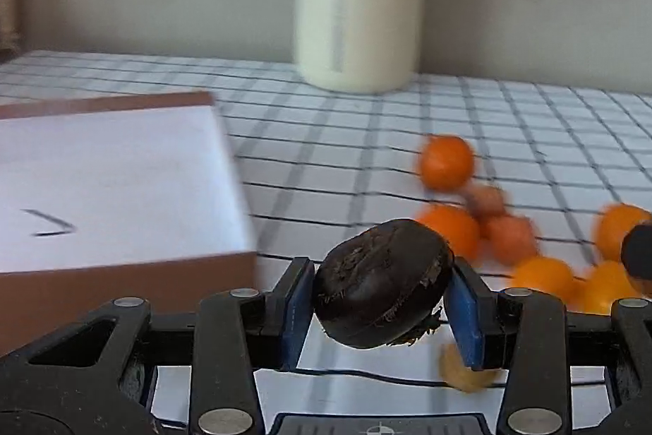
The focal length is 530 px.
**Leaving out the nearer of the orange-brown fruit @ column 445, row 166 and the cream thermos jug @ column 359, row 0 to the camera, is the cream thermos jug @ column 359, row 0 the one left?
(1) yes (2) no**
(1) yes

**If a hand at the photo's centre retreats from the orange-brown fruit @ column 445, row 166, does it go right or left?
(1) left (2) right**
(1) left

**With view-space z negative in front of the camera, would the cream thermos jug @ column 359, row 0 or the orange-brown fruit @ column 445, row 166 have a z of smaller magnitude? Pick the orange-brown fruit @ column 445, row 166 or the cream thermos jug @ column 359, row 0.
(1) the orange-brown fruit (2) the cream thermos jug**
(1) the orange-brown fruit

